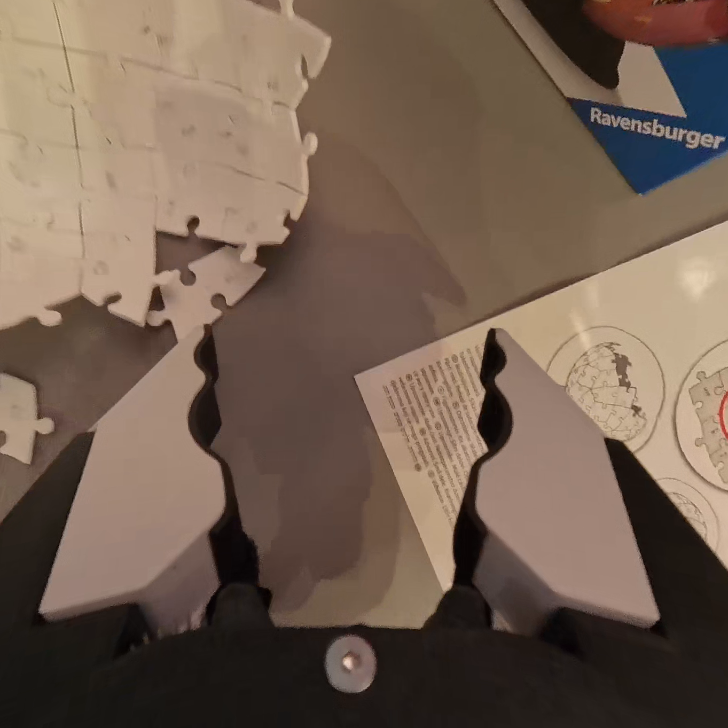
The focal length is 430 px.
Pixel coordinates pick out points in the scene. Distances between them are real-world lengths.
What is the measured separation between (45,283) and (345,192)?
0.103 m

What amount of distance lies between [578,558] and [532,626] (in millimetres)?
12

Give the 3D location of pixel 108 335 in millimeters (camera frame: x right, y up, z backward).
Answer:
(-93, 10, -151)

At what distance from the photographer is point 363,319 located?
162mm

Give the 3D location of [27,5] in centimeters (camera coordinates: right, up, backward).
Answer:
(-8.6, 9.1, -10.6)

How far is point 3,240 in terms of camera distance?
0.397ft

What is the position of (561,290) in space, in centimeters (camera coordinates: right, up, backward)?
(7.5, 2.8, -16.9)

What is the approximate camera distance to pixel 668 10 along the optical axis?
0.122 metres

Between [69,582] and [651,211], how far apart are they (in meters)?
0.212

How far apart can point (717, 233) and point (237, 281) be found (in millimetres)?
187

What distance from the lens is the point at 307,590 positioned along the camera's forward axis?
6.32 inches

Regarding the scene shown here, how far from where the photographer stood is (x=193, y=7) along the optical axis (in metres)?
0.116

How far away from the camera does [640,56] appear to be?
13.6 cm

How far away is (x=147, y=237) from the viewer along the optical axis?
0.468 feet

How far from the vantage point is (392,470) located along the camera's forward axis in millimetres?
164

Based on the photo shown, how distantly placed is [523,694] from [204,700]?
0.114 feet

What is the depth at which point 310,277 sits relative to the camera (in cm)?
15.9

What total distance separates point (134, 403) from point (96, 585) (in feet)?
0.140
